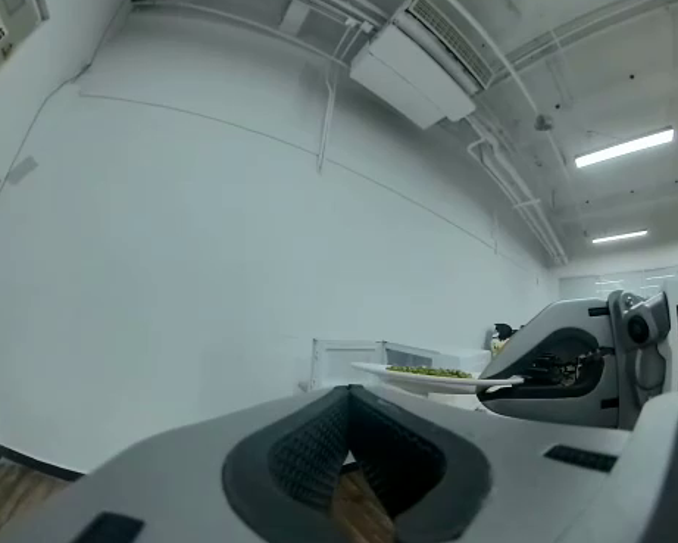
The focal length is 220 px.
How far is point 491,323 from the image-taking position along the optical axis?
2373 mm

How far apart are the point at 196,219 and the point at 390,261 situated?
4.088 feet

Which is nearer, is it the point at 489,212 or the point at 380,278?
the point at 380,278

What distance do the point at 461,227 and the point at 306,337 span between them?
1.967 meters

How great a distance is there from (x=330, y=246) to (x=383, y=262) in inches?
16.78

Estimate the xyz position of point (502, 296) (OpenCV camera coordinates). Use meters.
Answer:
(2.226, 0.328, 2.603)

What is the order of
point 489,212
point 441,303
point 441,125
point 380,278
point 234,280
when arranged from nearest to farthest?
point 234,280 < point 380,278 < point 441,303 < point 441,125 < point 489,212

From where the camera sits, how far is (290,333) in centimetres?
115.6

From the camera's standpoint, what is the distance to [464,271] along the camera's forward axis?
2106 mm

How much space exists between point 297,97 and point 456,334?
2402mm

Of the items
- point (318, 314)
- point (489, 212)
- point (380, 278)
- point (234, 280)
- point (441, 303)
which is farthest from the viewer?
point (489, 212)

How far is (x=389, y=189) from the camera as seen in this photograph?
1.665 m

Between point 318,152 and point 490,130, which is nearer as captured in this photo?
point 318,152

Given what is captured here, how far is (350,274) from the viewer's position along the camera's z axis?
1.395 metres

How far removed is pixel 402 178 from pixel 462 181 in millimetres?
1130

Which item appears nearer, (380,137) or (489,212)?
(380,137)

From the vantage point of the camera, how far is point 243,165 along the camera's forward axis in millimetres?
1124

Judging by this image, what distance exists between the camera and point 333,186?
1.405m

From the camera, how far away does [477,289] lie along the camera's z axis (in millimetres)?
2231

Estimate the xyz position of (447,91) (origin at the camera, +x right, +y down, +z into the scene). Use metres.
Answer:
(0.825, -1.393, 1.341)

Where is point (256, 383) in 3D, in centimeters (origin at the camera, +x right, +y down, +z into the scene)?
(-42.8, 57.5, 103.1)

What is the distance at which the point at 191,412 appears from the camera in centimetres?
84.0

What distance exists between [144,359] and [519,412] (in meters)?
1.253
